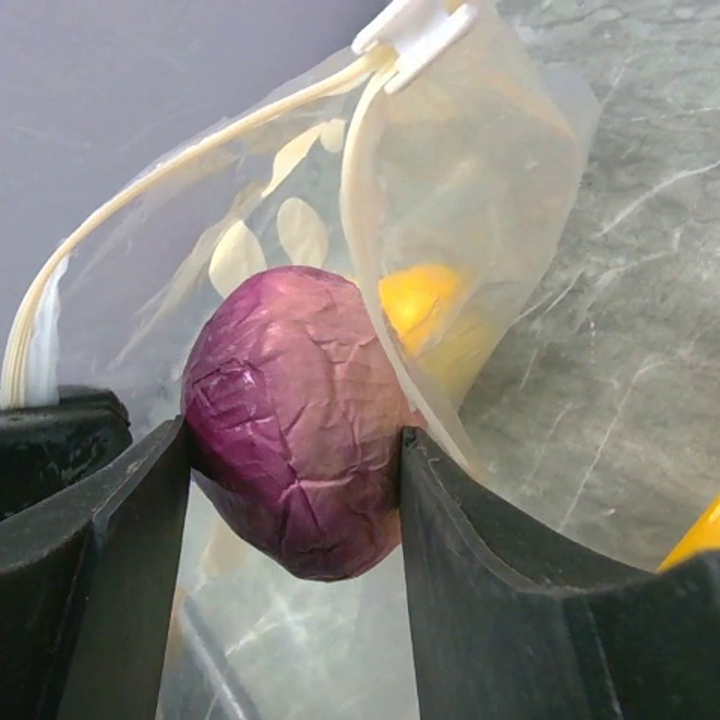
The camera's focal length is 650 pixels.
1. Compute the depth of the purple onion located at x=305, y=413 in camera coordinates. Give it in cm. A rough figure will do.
Estimated at 13 centimetres.
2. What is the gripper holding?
A round purple vegetable
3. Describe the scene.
A dark two-fingered gripper is at a clear plastic bag with a cream zip edge and a white clip or slider at the top. A round, wrinkled purple vegetable sits between the fingers, and something yellow shows through the bag. The surface around it is grey with pale, marble-like veins.
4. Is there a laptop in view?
No, there is no laptop in view.
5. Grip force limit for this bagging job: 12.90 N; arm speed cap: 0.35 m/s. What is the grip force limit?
The grip force limit is 12.90 N.
